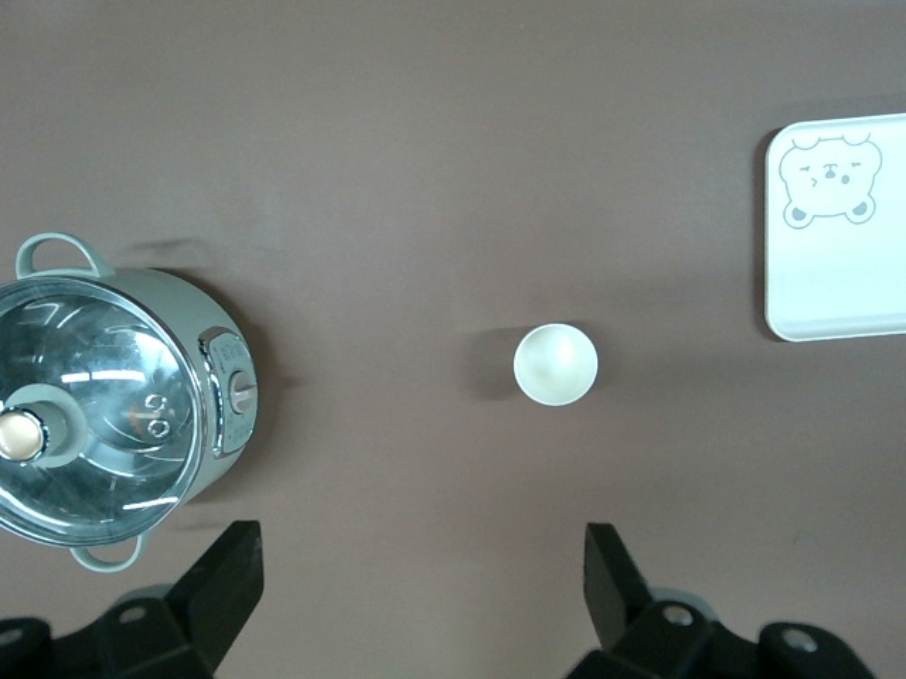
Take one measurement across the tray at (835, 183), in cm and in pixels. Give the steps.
Real span ≈ 22.0 cm
Edges: (835, 120), (835, 337)
Span in pixels = 337 - 120 = 217 px
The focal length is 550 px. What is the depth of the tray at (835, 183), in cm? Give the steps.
Distance from the camera = focal length * real span / span in pixels = 550 * 22.0 / 217 = 55.8 cm
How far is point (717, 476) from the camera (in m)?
0.606
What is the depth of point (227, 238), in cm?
57.8
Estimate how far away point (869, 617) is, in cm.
62.7
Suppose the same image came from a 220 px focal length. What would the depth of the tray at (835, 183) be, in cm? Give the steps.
Distance from the camera = focal length * real span / span in pixels = 220 * 22.0 / 217 = 22.3 cm
